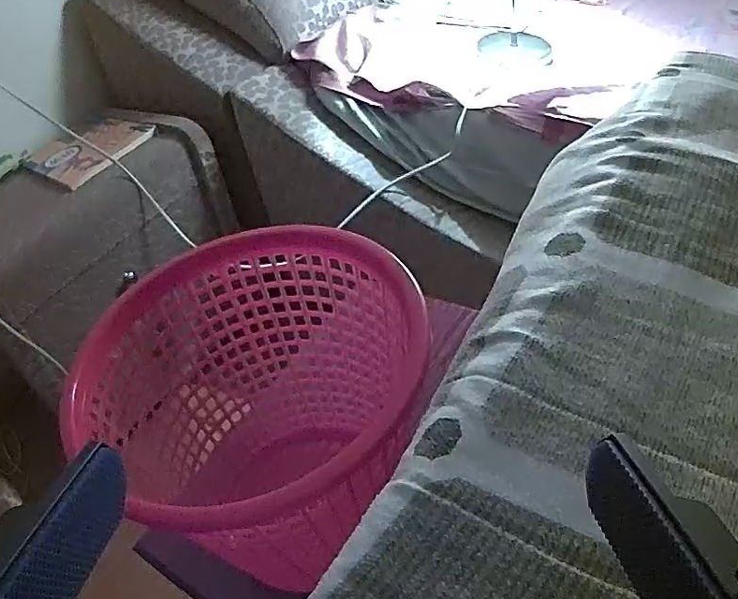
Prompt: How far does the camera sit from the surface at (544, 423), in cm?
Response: roughly 16.4 cm

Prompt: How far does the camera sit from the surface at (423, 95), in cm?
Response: roughly 74.7 cm

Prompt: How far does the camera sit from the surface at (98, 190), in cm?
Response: roughly 78.9 cm

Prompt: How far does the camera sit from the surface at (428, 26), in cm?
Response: roughly 86.7 cm

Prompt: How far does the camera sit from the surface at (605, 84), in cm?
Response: roughly 66.1 cm

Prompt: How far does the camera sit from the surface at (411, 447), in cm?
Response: roughly 17.4 cm

